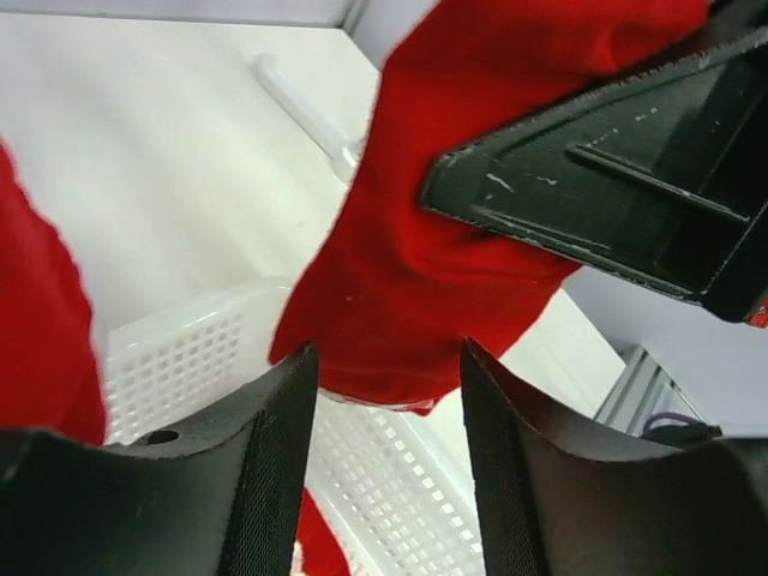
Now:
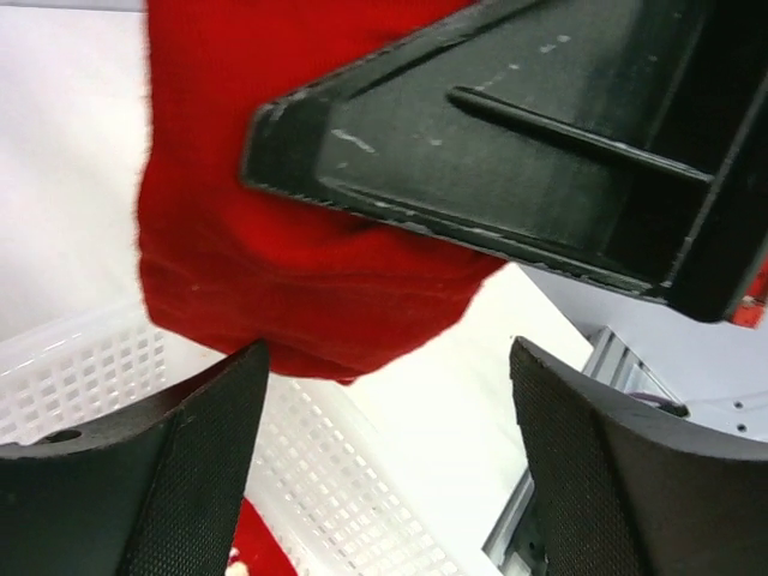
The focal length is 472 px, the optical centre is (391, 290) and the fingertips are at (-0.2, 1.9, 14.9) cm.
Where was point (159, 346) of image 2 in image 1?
[234, 339]
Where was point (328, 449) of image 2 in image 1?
[390, 457]
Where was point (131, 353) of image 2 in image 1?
[212, 344]
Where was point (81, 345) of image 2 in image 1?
[177, 335]
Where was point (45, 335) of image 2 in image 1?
[152, 323]
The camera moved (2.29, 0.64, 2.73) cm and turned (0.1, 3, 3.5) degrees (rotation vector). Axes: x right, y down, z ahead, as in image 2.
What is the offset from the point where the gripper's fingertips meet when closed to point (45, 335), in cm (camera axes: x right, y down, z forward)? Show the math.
Match in image 1: (152, 323)
Lens distortion: small
With the camera's turn undone = (152, 323) rotated by (-0.1, -3, -3.5) degrees = (123, 340)
Shift in x = 123 - 45 = 78 px
Pixels from centre = 123 - 391 = -268 px
Depth = (focal length × move right - pixels from centre × move ahead) / shift = (472 × 2.29 - (-268) × 2.73) / 78 = (1080.88 - (-731.64)) / 78 = 1812.52 / 78 = 23.2 cm
Right of the camera ≈ -17.3 cm
Down from the camera ≈ 2.3 cm
Offset = (right, down, depth) - fingertips = (-17.3, 2.3, 23.2) - (-0.2, 1.9, 14.9) = (-17.1, 0.4, 8.3) cm
Is that point where the fingertips would close? no
